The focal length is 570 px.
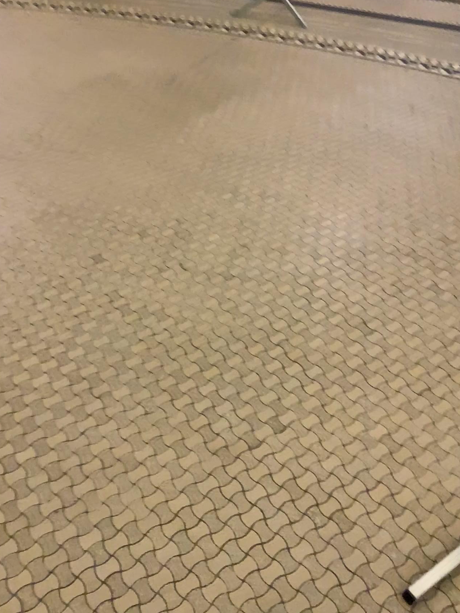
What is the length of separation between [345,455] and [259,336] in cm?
45

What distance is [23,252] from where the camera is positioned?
196 centimetres

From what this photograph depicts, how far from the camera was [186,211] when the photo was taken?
2161 mm

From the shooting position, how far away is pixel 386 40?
355 cm

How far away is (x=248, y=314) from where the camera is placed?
1766 millimetres

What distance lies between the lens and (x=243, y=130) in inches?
104

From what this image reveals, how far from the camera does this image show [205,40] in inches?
139

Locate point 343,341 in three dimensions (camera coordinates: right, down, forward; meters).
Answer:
(0.33, 0.10, 1.69)

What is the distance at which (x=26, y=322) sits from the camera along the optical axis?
1.72 meters

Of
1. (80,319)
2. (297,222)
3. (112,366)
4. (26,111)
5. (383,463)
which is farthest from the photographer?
(26,111)

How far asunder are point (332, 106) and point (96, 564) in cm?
239

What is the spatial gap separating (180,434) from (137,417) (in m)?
0.12

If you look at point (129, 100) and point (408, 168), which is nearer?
point (408, 168)

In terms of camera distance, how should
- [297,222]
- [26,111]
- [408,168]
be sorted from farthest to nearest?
1. [26,111]
2. [408,168]
3. [297,222]

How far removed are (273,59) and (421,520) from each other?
109 inches

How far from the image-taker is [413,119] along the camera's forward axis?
9.10 feet

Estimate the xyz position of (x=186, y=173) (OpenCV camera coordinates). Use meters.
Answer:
(-0.18, -0.55, 2.35)

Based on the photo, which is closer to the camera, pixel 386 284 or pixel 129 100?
pixel 386 284

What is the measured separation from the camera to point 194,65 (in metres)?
3.23

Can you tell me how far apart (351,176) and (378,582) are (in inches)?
64.0

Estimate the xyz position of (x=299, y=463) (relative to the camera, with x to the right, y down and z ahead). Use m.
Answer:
(0.17, 0.38, 1.39)

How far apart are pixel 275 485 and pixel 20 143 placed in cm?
192

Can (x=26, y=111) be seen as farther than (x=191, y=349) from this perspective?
Yes
